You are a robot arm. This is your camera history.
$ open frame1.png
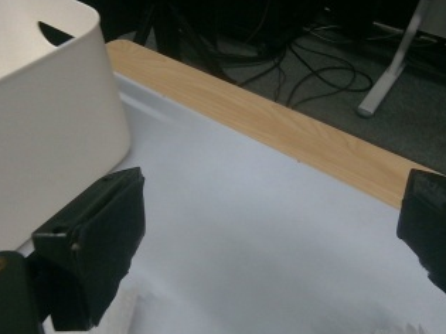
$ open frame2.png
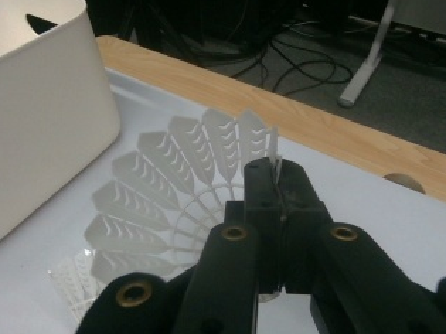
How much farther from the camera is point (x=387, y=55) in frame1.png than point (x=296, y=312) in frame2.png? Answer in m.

1.410 m.

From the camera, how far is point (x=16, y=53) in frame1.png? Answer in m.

Approximately 0.351 m.

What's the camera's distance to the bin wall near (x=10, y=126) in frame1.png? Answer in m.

Approximately 0.210 m.

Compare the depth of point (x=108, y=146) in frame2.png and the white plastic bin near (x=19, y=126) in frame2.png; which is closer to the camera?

The white plastic bin near (x=19, y=126) in frame2.png.

